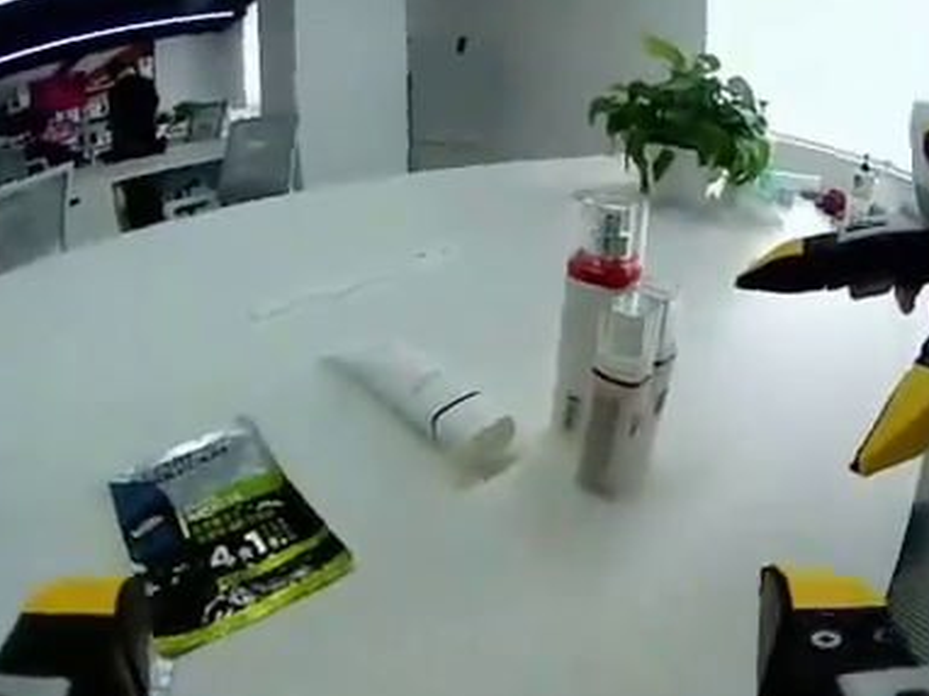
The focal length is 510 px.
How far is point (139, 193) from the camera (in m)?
2.153
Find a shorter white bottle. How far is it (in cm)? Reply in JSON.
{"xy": [616, 453], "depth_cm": 27.7}
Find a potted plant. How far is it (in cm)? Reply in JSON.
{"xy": [701, 118], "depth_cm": 84.7}
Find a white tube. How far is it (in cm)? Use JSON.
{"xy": [441, 405], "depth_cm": 33.2}
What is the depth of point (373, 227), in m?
0.795
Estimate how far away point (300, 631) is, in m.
0.211
